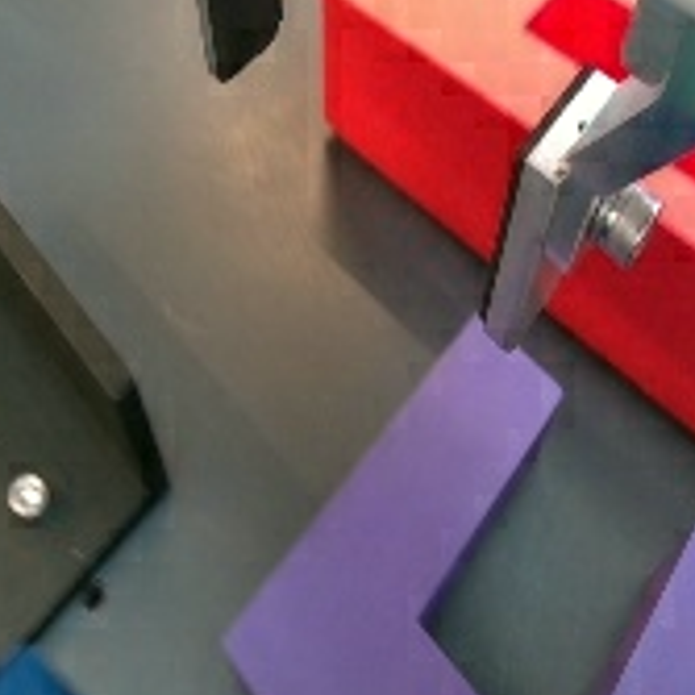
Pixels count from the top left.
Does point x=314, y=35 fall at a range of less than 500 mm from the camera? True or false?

true

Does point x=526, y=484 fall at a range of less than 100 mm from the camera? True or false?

false

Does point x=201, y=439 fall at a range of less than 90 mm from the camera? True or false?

false

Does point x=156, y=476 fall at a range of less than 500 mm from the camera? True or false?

true

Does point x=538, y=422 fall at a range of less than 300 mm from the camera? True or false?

true

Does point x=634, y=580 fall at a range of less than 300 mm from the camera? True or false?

true

